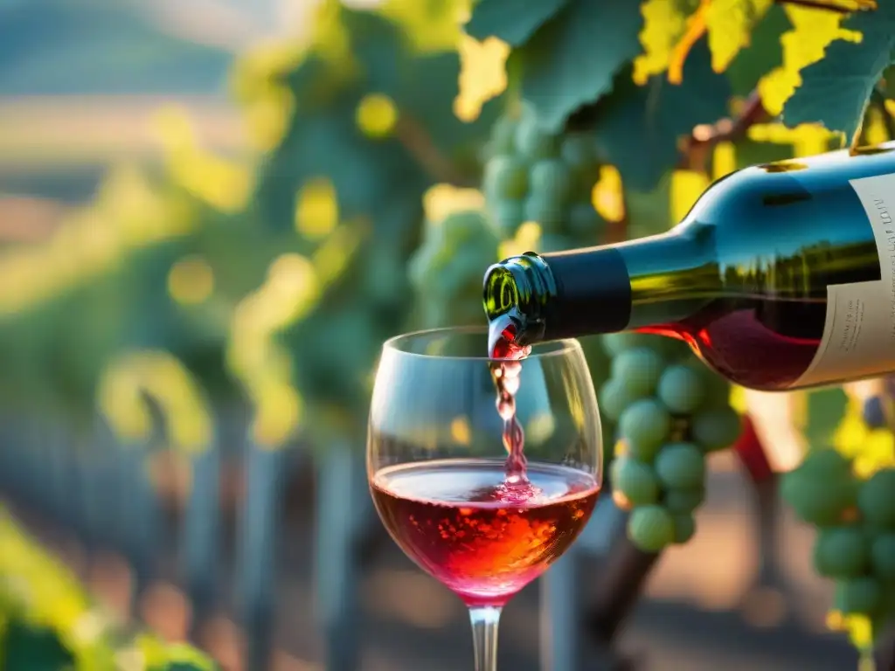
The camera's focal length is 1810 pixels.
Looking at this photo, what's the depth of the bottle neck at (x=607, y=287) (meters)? 0.644 meters.
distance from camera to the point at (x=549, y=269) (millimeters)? That's 630 millimeters.
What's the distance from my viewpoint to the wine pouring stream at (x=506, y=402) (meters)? Maybe 0.695 meters.
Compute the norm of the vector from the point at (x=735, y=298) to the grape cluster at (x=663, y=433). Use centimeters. Around 7.6 centimeters, point to point.
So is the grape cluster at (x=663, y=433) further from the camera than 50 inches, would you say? no
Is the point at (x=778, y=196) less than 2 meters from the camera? yes
